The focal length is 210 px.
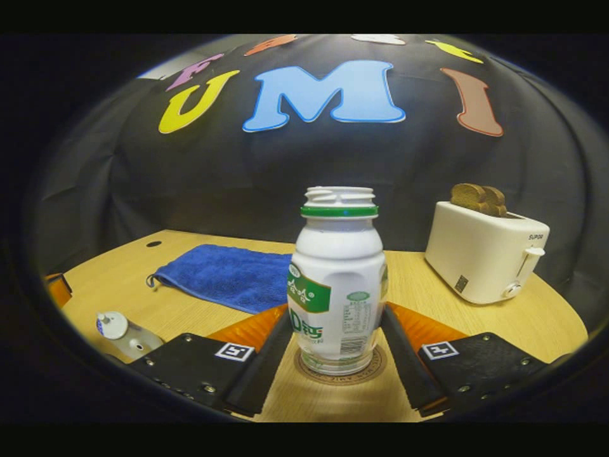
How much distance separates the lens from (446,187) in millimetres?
355

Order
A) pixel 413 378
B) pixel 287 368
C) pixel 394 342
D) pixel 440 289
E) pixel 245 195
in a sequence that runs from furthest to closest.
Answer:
pixel 245 195, pixel 440 289, pixel 287 368, pixel 394 342, pixel 413 378

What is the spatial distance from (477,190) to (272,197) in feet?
1.369

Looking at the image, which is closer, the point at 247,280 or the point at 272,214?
the point at 247,280

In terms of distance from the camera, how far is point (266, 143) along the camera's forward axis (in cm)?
44.8

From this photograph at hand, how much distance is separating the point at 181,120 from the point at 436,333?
0.777 metres

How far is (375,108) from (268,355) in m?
0.472

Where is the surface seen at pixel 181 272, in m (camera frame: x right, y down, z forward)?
(-0.201, 0.074, 0.288)

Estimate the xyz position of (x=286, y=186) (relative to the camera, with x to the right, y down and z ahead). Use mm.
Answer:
(-42, -111, 471)

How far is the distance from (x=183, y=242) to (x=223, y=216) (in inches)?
5.85

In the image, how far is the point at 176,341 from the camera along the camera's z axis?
6.8 cm

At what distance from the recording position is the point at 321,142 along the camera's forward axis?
1.353 feet

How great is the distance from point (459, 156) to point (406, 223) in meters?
0.211

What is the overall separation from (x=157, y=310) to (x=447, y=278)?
1.437ft

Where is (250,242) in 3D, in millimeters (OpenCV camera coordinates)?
(-137, 37, 523)

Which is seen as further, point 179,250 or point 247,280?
point 179,250

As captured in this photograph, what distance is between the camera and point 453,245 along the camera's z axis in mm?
243

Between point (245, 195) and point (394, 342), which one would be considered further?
point (245, 195)

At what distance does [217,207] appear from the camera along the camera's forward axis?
0.556m

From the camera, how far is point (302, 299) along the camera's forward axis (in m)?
0.105

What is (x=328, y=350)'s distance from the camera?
4.29 inches

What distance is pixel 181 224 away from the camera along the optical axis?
2.098 ft

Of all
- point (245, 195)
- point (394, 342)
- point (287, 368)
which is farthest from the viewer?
point (245, 195)
